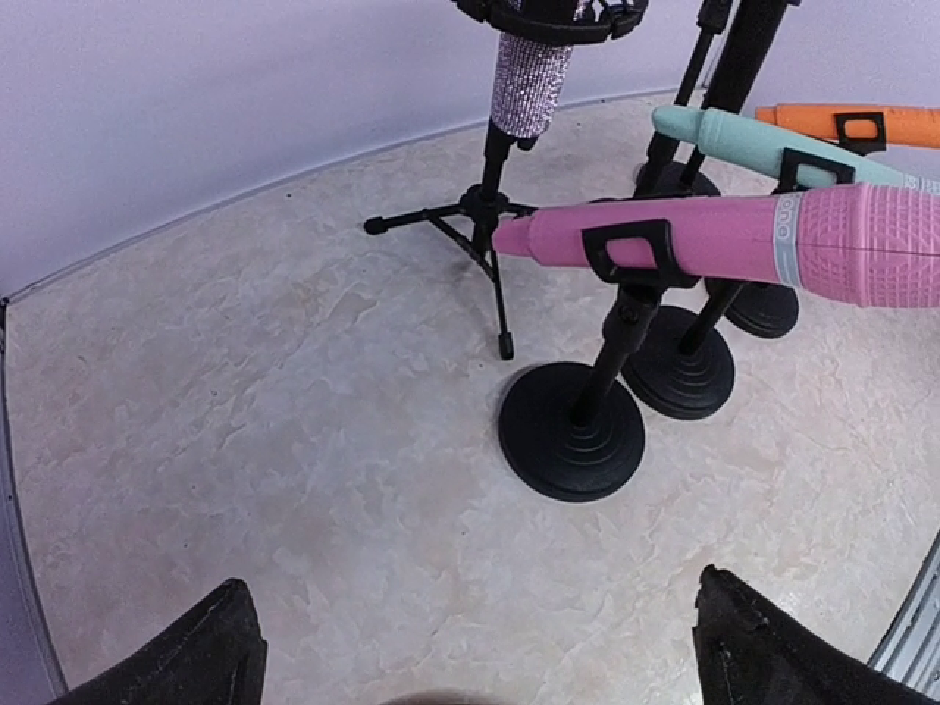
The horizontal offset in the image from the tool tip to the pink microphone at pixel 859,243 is one hundred twenty-three millimetres right.
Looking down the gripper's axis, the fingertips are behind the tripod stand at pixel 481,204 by three hundred fifty-six millimetres.
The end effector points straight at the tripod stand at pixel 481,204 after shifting eight millimetres right and fifteen millimetres up.
